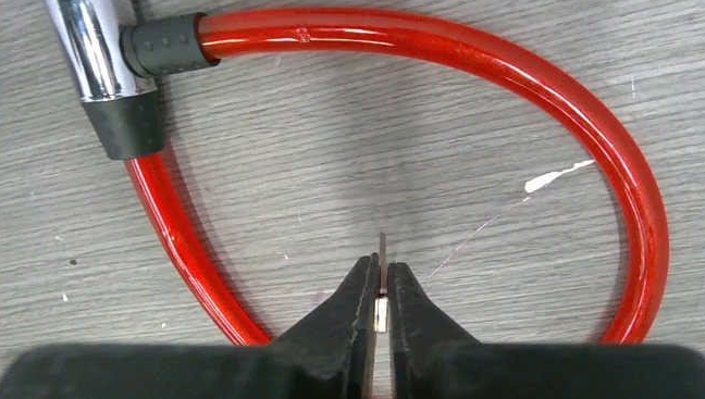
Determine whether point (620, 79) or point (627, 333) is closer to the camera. point (620, 79)
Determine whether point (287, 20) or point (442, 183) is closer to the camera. point (287, 20)
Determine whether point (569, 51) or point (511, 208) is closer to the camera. point (569, 51)
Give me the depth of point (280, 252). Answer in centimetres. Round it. 20 centimetres
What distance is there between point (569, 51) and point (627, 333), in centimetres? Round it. 11 centimetres
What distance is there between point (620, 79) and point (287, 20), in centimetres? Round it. 11 centimetres
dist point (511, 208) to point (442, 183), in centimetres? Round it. 3 centimetres
